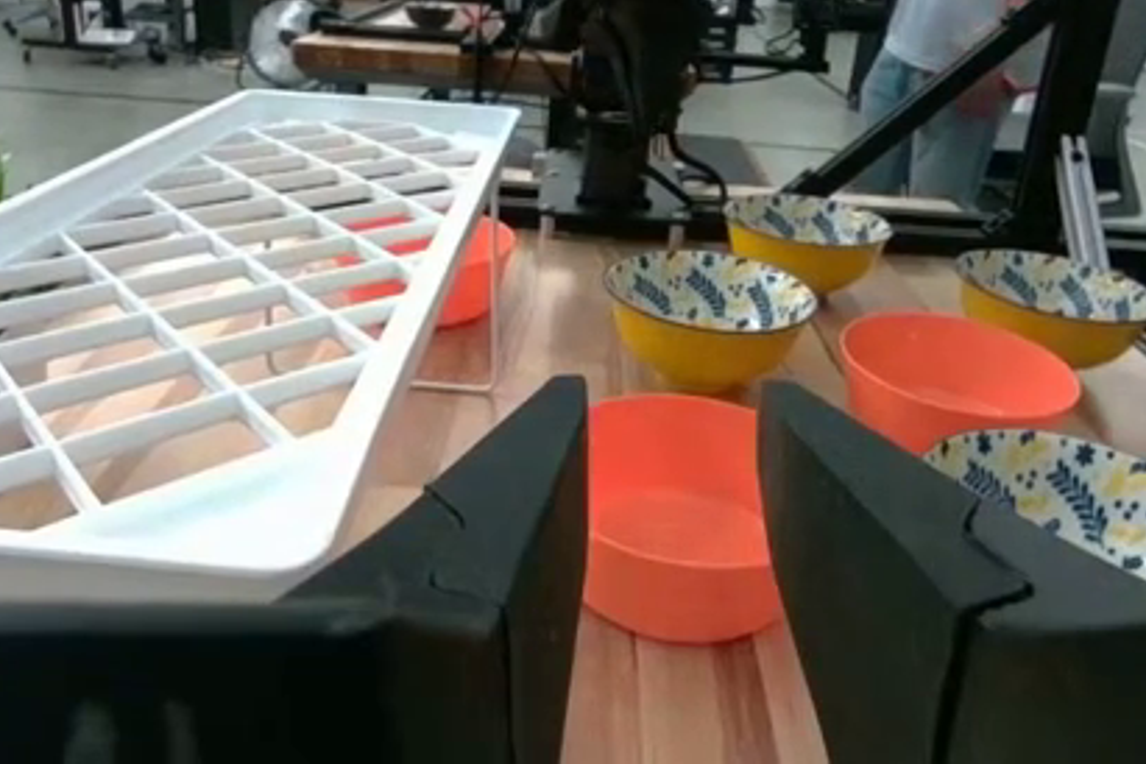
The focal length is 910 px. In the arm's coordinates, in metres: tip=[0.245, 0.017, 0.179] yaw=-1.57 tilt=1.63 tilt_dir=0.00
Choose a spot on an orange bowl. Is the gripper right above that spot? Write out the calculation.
Orange bowl: pixel (684, 586)
Spot straight below the gripper: below the picture
Error right in the picture ≈ 0.026 m
Error up in the picture ≈ 0.170 m
Picture right, in the arm's axes = (cos(yaw), sin(yaw)) = (cos(-1.57), sin(-1.57)) = (0.001, -1.000)
Picture up, in the arm's axes = (-sin(yaw), cos(yaw)) = (1.000, 0.001)
Move = error right × picture right + error up × picture up = 0.026 × (0.001, -1.000) + 0.170 × (1.000, 0.001) = (0.170, -0.026) m
Target = tip + move = (0.245, 0.017) + (0.170, -0.026) = (0.415, -0.009) m
Length of the move = √(0.170² + (-0.026)²) = 0.172 m
Lined up (within 0.02 m)? 0.172 ≥ 0.02, so no
